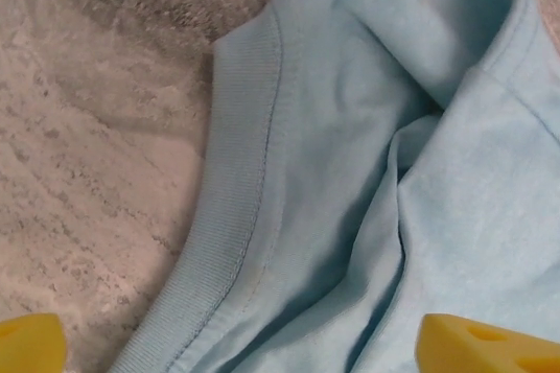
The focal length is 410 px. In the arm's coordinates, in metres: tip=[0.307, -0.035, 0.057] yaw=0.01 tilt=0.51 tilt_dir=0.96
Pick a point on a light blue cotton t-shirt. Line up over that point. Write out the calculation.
Light blue cotton t-shirt: at (382, 190)
Spot straight below the gripper: (200, 287)
Error right in the image ≈ 0.062 m
Error up in the image ≈ 0.030 m
Image right, in the arm's axes = (cos(yaw), sin(yaw)) = (cos(0.01), sin(0.01)) = (1.000, 0.010)
Image up, in the arm's axes = (-sin(yaw), cos(yaw)) = (-0.010, 1.000)
Move = error right * image right + error up * image up = 0.062 * (1.000, 0.010) + 0.030 * (-0.010, 1.000) = (0.062, 0.031) m
New position = tip + move = (0.307, -0.035) + (0.062, 0.031) = (0.369, -0.004) m
Distance to move = sqrt(0.062^2 + 0.031^2) = 0.069 m
Lined up to begin with (within 0.02 m)? 0.069 >= 0.02, so no
